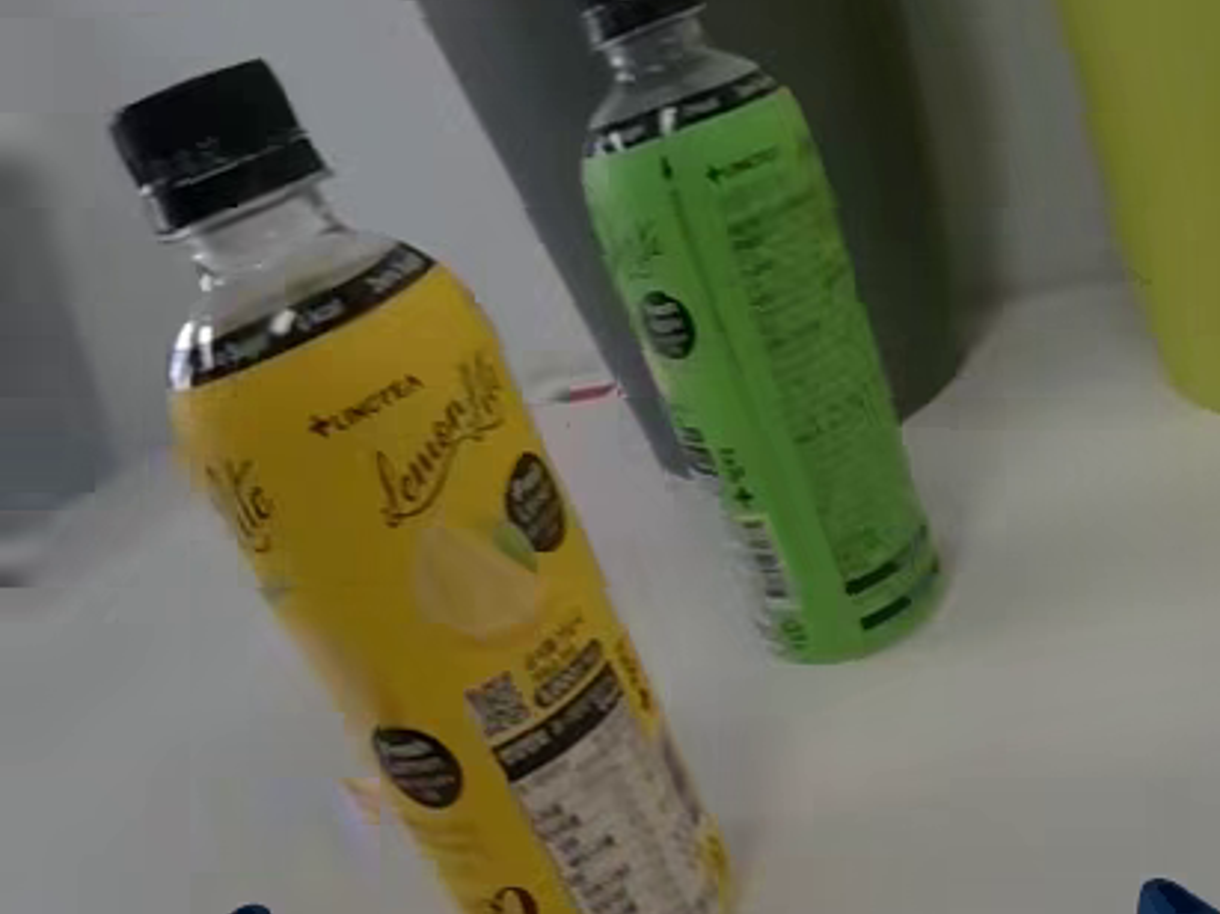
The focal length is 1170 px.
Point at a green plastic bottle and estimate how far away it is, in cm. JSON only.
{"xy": [713, 209], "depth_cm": 29.1}
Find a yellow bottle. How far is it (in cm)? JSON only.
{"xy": [369, 446], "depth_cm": 20.0}
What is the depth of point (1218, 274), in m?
0.378
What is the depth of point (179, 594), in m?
0.641
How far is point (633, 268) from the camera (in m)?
0.308
